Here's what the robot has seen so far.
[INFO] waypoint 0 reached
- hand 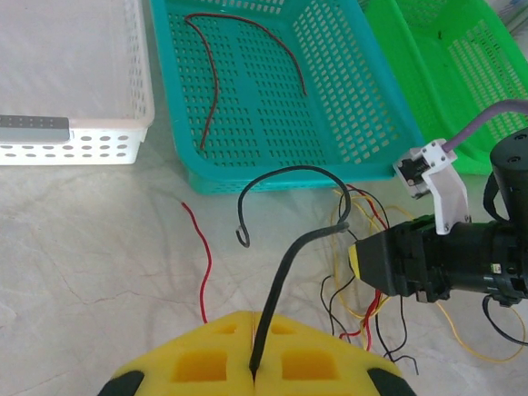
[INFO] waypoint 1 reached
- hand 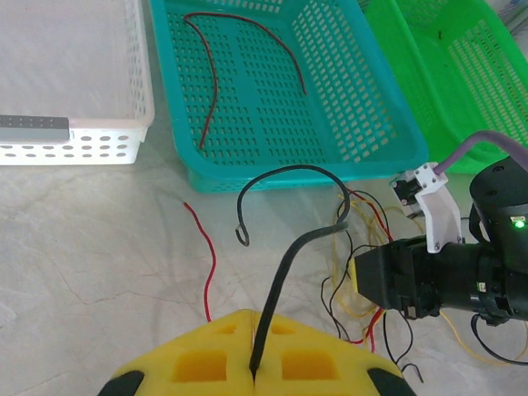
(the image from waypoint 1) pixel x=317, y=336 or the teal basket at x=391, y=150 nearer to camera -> Pixel x=317, y=336
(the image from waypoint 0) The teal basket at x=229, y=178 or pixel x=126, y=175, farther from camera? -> Pixel x=126, y=175
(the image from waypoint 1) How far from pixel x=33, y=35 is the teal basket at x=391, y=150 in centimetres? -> Around 40.4 cm
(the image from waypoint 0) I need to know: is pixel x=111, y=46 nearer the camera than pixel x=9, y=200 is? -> No
